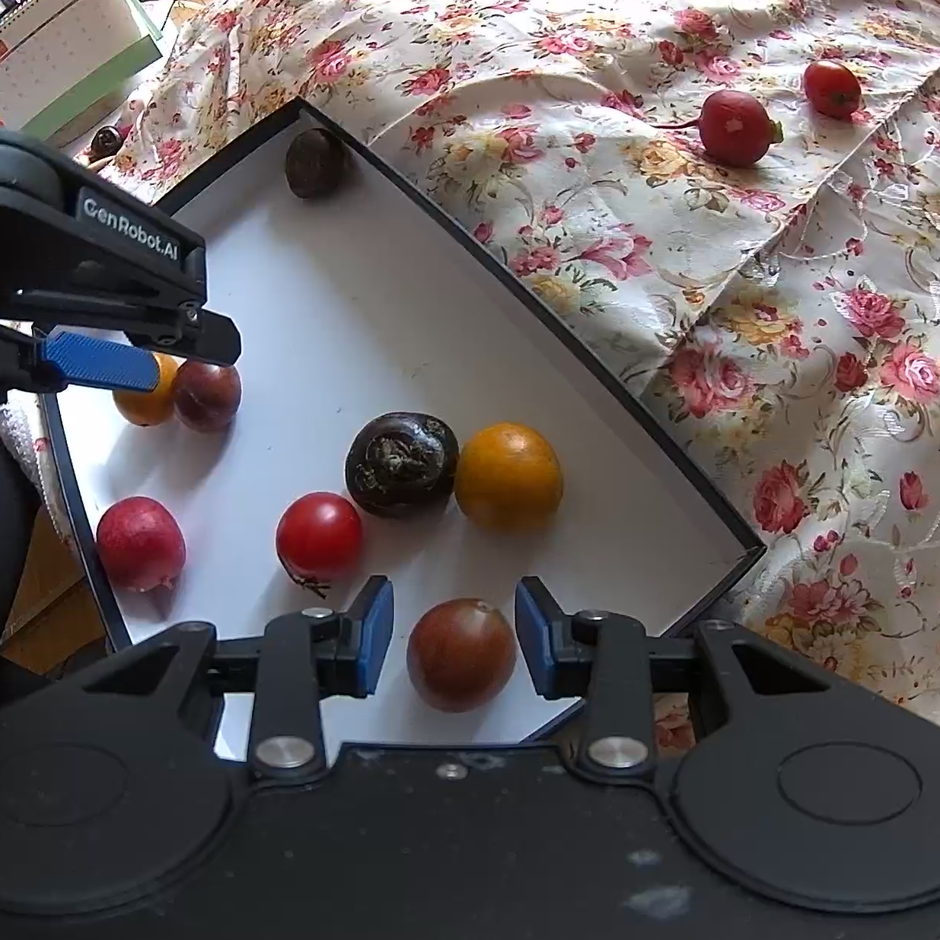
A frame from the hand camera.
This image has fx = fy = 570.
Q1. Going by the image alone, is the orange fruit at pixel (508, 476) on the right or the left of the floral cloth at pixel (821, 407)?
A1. Left

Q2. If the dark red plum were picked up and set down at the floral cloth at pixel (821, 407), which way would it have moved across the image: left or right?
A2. Right

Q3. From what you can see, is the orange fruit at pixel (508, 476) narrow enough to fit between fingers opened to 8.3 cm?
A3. Yes

